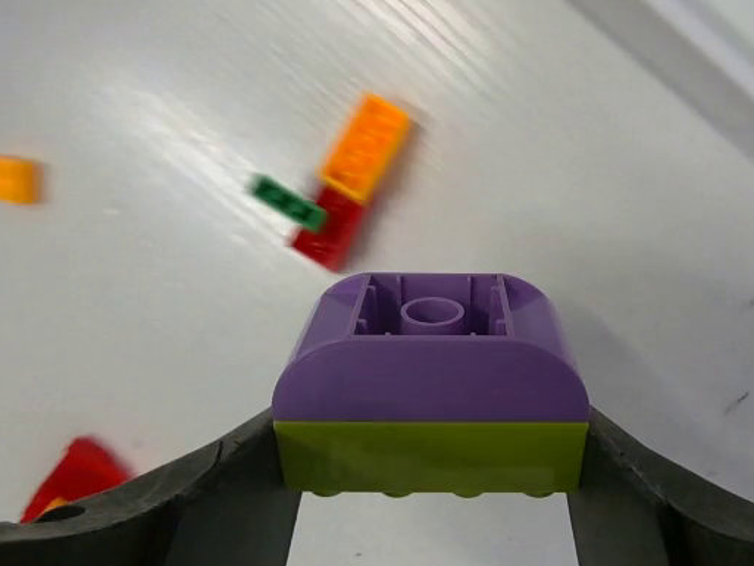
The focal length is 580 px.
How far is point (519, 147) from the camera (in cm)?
18.8
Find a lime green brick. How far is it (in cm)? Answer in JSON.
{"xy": [328, 457], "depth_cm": 11.9}
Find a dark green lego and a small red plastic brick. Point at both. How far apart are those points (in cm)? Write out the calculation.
Dark green lego: at (278, 197), depth ≈ 18.3 cm
Small red plastic brick: at (328, 246), depth ≈ 19.3 cm
Gap in the image plane ≈ 1.9 cm
Depth gap = 19.3 − 18.3 = 1.0 cm
Total distance = √(gap in the image plane² + depth gap²) = √(1.9² + 1.0²) = 2.1 cm
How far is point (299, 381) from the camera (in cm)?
11.2
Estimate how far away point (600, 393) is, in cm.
20.8
